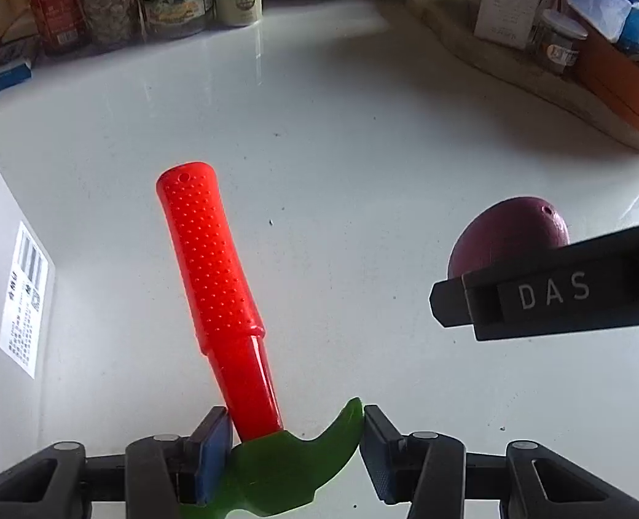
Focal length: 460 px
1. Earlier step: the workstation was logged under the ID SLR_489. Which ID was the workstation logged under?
SLR_489
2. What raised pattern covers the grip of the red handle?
Dots
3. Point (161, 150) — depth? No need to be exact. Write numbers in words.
thirty-six centimetres
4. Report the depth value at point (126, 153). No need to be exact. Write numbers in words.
thirty-six centimetres
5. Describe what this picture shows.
A robot gripper is around the green head of a red-handled toy hammer on a white surface, with a purple rounded object partly hidden behind a black bar on the right and jars in the background.
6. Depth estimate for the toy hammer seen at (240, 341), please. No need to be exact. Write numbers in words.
fifteen centimetres
